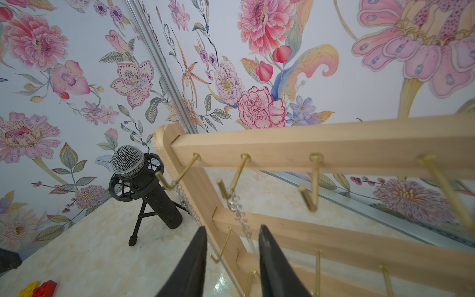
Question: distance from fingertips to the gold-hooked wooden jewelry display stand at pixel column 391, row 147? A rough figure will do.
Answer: 9 centimetres

